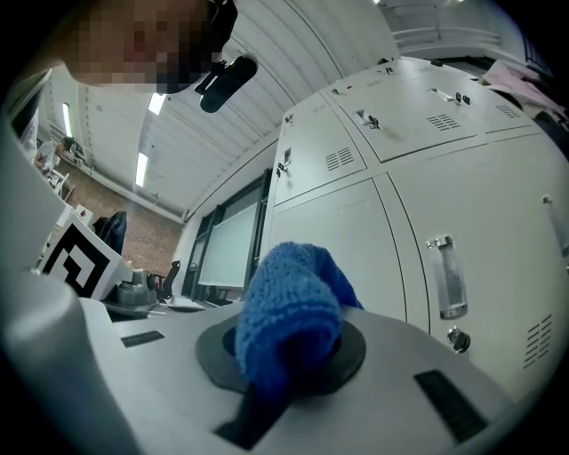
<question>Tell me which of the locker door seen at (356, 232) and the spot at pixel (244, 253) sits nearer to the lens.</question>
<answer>The locker door seen at (356, 232) is nearer the lens.</answer>
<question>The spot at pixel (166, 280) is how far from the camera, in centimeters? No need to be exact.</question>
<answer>215 centimeters.</answer>
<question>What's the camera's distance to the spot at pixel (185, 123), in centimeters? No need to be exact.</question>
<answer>That's 159 centimeters.</answer>
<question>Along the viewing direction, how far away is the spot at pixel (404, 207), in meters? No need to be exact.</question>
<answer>The depth is 0.17 meters.</answer>
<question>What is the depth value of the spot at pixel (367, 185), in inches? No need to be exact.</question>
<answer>It's roughly 9 inches from the lens.</answer>
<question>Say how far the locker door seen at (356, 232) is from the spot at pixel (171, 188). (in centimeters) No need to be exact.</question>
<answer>roughly 417 centimeters</answer>
